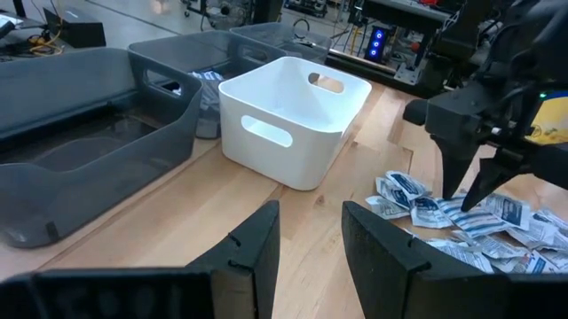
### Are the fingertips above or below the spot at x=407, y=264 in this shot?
above

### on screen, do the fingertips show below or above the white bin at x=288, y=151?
below

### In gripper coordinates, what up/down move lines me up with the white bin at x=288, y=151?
down: 3.3 cm

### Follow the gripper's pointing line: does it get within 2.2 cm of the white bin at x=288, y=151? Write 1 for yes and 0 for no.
0

